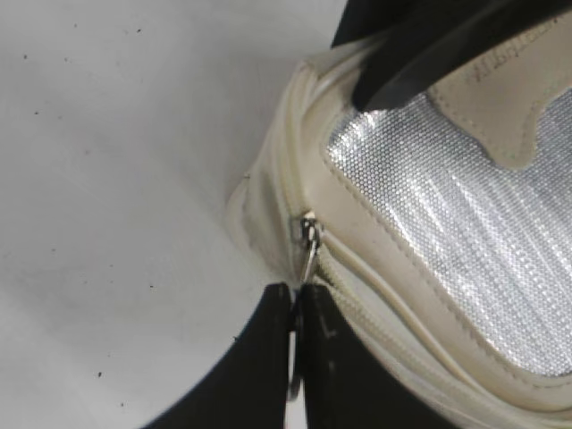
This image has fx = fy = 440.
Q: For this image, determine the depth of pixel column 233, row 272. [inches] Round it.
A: The camera is 9in from pixel column 233, row 272.
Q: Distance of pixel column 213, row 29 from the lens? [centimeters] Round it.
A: 26cm.
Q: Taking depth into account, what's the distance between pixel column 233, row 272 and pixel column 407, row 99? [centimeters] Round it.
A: I'd say 14cm.
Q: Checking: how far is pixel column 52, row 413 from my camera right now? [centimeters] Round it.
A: Around 21cm.
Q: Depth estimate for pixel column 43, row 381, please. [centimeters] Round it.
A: I'd estimate 21cm.
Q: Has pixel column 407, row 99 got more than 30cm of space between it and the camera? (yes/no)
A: No
